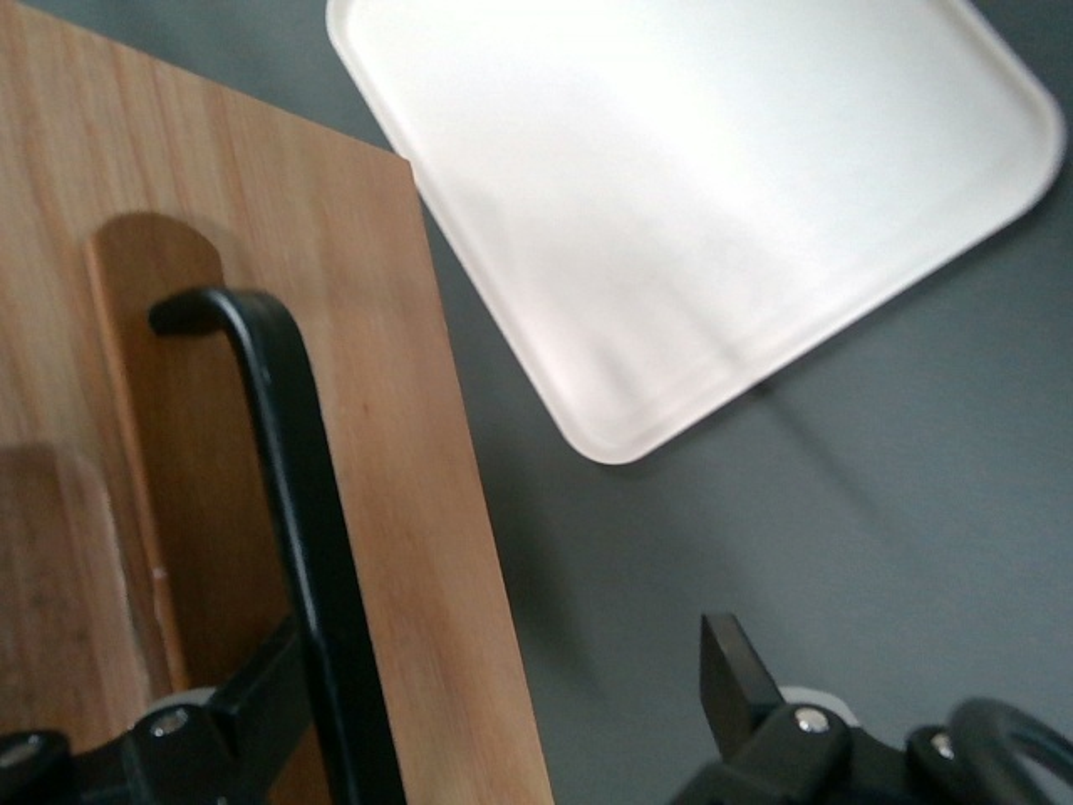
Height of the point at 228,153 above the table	23.3 cm
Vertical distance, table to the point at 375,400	20.5 cm
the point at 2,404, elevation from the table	29.4 cm
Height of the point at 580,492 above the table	0.0 cm
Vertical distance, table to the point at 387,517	21.1 cm
